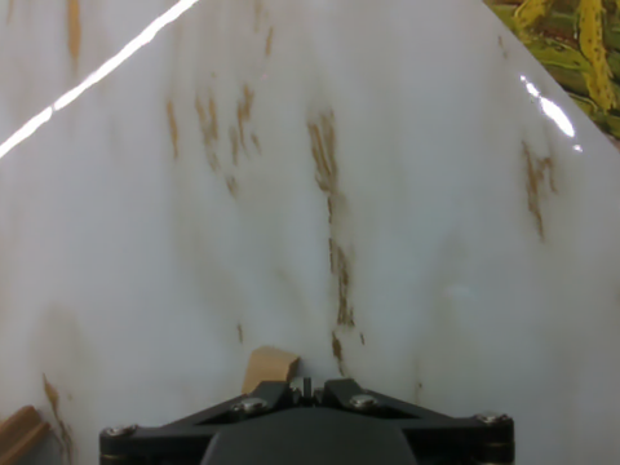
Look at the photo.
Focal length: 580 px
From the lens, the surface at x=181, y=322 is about 28.5 centimeters away.
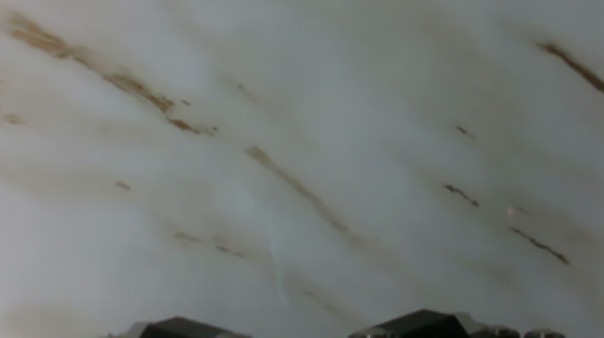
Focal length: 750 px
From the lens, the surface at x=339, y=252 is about 43.0 centimeters away.
